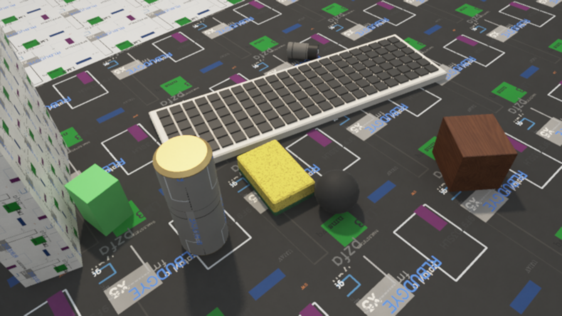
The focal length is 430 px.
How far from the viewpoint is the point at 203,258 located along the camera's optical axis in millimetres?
457

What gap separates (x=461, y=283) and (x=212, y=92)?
415mm

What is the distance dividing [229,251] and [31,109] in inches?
10.44

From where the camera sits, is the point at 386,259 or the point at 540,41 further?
the point at 540,41

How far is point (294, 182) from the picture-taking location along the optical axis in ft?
1.617

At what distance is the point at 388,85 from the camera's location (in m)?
0.631

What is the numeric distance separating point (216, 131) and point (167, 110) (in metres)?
0.089

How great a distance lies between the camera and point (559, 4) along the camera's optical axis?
32.21 inches

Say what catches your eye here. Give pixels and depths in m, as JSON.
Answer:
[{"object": "block", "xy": [473, 152], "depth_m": 0.469}, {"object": "keyboard", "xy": [298, 97], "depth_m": 0.616}, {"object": "battery", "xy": [302, 51], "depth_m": 0.694}, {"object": "can", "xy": [192, 193], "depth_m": 0.380}]

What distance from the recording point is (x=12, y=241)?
0.391 metres

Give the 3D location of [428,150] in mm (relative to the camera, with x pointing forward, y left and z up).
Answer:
(559, -193, 10)

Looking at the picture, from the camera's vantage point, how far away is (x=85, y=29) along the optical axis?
7.517ft

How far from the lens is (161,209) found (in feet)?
1.653

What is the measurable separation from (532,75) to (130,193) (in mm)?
620

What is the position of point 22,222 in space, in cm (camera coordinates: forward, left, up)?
(38.1, 23.2, -5.8)

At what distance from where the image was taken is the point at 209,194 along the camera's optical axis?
396 mm

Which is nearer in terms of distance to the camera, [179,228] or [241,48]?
[179,228]

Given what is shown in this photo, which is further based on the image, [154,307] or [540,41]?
[540,41]
